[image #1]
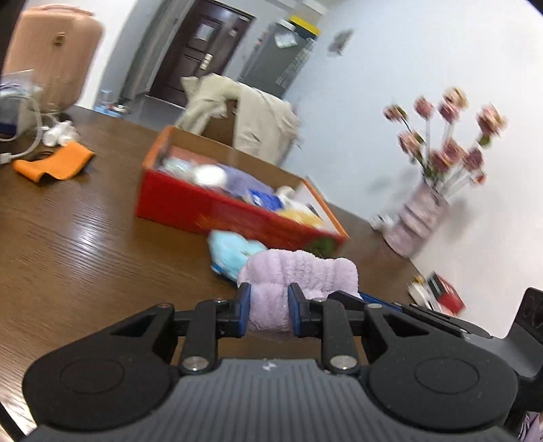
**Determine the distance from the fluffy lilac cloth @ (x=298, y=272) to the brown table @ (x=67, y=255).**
roughly 9.0 inches

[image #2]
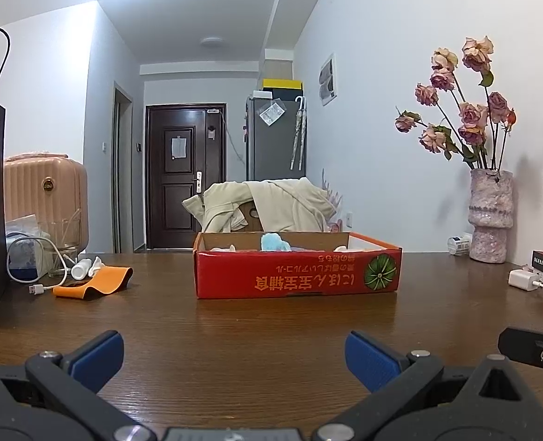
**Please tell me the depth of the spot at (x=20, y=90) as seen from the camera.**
It's roughly 95.4 inches from the lens.

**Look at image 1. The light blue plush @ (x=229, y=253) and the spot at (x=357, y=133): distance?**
Somewhere around 50.6 inches.

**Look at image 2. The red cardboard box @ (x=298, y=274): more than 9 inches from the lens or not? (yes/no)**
Yes

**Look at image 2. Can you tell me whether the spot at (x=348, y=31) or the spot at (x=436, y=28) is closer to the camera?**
It looks like the spot at (x=436, y=28) is nearer.

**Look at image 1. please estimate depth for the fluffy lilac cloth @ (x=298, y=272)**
6.4 inches from the camera.

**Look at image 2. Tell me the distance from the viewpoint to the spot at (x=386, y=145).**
Roughly 64.4 inches from the viewpoint.

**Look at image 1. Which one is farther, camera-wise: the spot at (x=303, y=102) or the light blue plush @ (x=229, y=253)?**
The farther one is the spot at (x=303, y=102).

